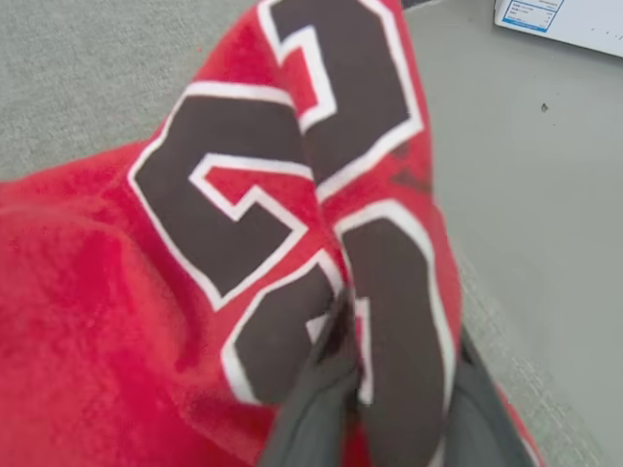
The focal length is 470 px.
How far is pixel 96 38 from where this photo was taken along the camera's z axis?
21.0 centimetres

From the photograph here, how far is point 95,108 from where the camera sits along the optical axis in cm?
18.9

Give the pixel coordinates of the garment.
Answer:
(13, 331)

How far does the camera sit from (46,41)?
205mm

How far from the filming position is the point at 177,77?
7.96 inches

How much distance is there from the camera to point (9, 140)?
17.8 centimetres

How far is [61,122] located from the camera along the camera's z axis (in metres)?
0.184

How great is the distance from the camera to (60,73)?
0.197 metres

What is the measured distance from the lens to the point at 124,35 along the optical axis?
0.698 feet
